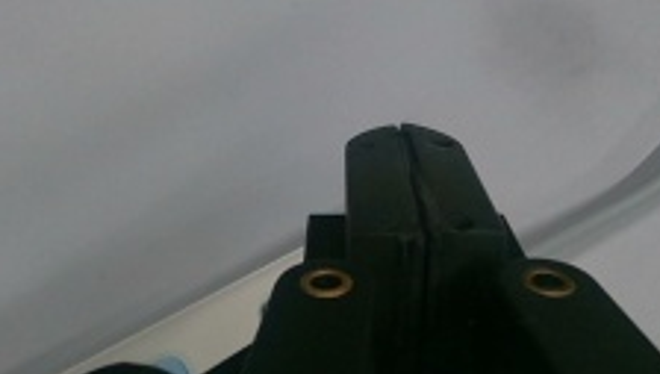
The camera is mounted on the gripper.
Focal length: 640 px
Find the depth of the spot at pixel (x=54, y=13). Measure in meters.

0.245 meters

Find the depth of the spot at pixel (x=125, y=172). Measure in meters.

0.223 meters

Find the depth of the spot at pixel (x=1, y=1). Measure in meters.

0.243 meters

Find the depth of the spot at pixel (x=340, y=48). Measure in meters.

0.256 meters

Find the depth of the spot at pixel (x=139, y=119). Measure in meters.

0.231 meters

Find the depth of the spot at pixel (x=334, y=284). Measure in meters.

0.076 meters

